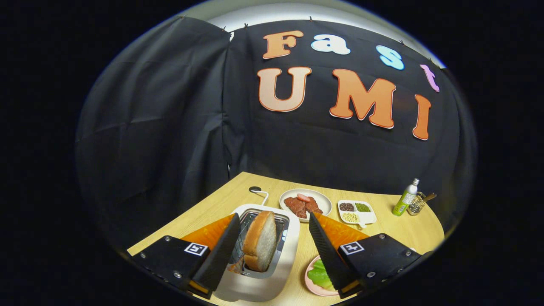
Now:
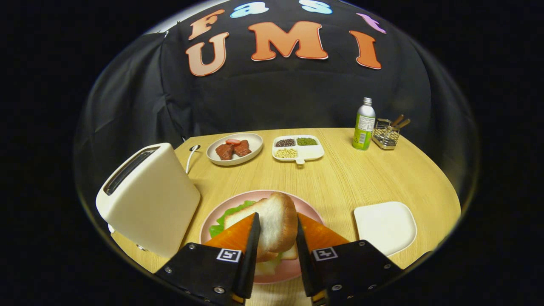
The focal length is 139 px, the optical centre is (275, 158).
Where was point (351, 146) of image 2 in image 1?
[391, 212]
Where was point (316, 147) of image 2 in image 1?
[371, 214]
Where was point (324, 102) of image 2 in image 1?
[376, 168]
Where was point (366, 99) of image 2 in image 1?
[415, 180]
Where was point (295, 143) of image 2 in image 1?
[355, 209]
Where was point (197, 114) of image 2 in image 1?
[248, 146]
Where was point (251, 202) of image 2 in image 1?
hidden
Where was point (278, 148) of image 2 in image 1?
[343, 211]
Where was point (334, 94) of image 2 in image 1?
[386, 163]
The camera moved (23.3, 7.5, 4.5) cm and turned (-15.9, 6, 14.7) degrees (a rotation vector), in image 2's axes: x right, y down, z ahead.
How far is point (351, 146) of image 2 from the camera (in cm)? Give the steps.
Same point in image 1: (391, 212)
Lens distortion: too large to triangulate
Depth ≈ 47.8 cm
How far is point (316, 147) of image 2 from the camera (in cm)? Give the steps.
Same point in image 1: (371, 214)
Lens distortion: too large to triangulate
Depth ≈ 45.8 cm
